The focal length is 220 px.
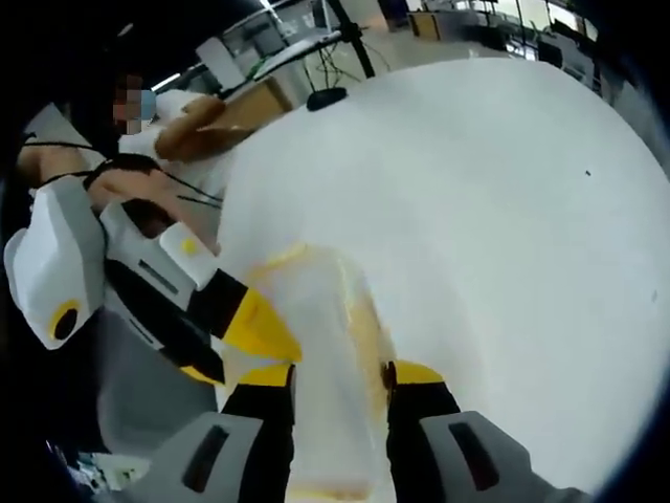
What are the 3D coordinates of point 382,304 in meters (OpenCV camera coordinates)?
(0.041, 0.043, 0.201)

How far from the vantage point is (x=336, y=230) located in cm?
25.7

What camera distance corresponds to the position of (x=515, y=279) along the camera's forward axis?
15.7 centimetres

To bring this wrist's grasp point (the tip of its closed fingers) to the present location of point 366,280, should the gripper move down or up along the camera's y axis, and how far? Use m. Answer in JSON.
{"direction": "up", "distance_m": 0.034}

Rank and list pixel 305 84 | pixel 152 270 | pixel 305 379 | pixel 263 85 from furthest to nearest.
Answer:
pixel 305 84
pixel 263 85
pixel 305 379
pixel 152 270

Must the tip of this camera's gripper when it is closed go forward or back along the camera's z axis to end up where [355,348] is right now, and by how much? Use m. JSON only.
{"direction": "forward", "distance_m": 0.064}

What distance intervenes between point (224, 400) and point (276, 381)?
0.700 feet

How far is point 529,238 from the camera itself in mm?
163

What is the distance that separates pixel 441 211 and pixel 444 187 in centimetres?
3.5

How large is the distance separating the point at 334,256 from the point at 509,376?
0.706 ft

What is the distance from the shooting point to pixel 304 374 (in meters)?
0.20

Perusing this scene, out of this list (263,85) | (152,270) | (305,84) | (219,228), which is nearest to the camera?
(152,270)

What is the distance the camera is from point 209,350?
13.6 centimetres

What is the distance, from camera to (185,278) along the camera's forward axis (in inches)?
3.12

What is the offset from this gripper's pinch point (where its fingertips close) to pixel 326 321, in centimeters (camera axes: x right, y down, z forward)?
(-2.3, 0.7, 8.8)

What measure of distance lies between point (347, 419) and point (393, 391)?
0.13 metres

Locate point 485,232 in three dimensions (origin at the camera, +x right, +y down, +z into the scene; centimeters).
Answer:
(14.8, -2.7, 18.7)

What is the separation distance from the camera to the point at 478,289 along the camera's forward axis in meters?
0.17

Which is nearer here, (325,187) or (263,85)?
(325,187)

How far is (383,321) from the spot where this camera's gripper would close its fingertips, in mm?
73

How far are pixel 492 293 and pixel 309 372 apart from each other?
0.621 feet

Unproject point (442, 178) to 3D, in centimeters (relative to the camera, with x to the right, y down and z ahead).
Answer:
(12.4, -9.5, 23.1)

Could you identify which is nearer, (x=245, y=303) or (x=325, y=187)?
(x=245, y=303)

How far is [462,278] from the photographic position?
0.592 feet

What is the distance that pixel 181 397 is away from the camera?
0.20 meters

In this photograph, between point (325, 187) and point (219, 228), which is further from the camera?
point (219, 228)

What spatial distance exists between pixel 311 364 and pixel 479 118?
16.46 inches
